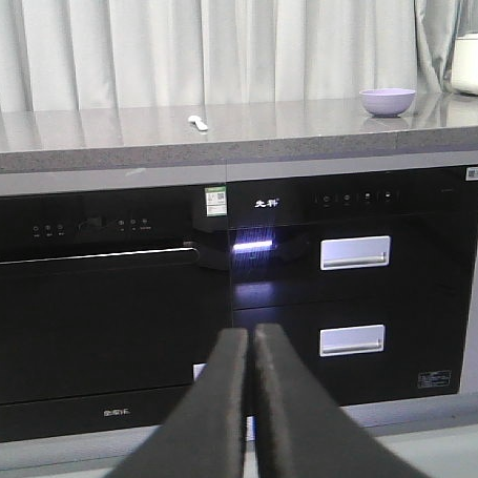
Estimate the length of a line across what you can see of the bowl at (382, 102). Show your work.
Physical size ≈ 11.2 cm
Opposite edges: (362, 102), (411, 102)
Size in the image = 411 − 362 = 49 px
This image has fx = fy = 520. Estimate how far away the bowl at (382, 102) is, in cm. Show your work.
Depth = focal length × physical size ÷ size in the image = 520 × 11.2 ÷ 49 = 118.9 cm
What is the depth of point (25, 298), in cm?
114.6
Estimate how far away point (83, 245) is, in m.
1.129
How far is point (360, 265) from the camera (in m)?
1.231
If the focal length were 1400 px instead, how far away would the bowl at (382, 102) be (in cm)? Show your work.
Depth = focal length × physical size ÷ size in the image = 1400 × 11.2 ÷ 49 = 320.0 cm
